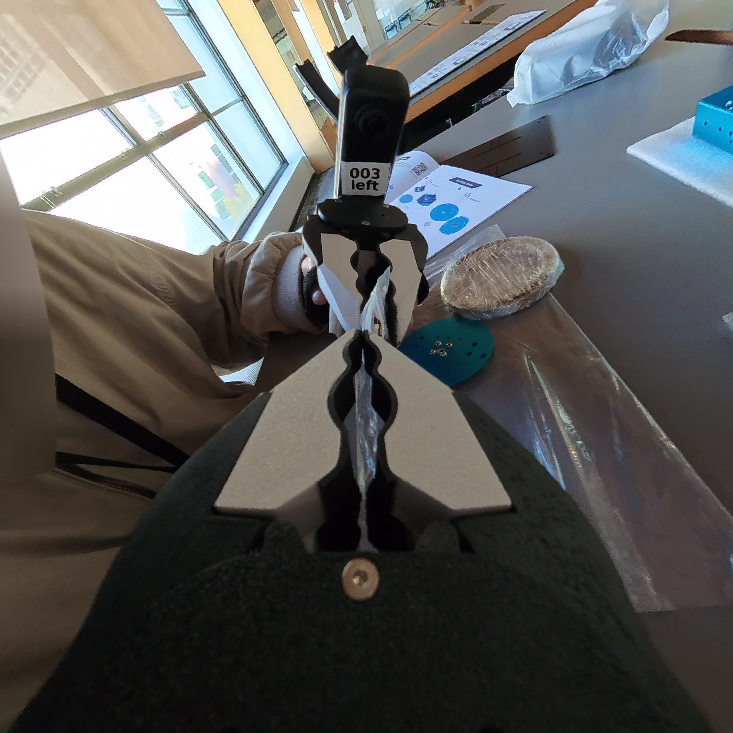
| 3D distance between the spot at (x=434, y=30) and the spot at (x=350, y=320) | 2.58 m |
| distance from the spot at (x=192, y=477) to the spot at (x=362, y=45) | 6.80 m |
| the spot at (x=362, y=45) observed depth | 4.72 m |
